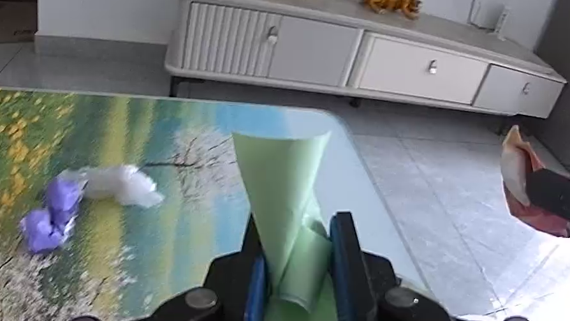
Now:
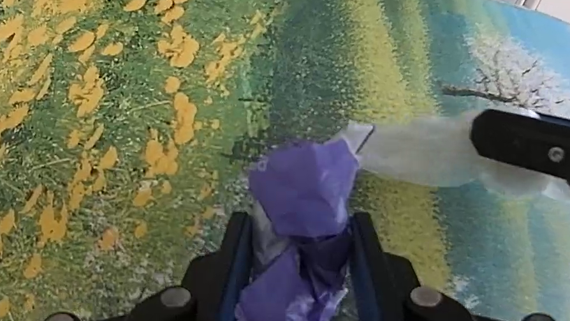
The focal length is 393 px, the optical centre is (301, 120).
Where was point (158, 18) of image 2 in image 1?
[10, 137]
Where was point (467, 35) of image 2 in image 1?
[177, 131]
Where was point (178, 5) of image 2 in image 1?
[20, 129]
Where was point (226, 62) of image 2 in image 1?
[38, 159]
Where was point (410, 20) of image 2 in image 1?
[141, 127]
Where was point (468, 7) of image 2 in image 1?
[188, 112]
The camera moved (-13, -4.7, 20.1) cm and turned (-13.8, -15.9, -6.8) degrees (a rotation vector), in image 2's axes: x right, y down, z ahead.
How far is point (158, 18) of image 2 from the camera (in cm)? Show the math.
Same point in image 1: (10, 137)
Lens distortion: too large to triangulate
Estimated depth ≈ 21.6 cm
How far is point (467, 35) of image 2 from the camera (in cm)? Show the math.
Same point in image 1: (177, 131)
Lens distortion: too large to triangulate
Estimated depth ≈ 25.3 cm
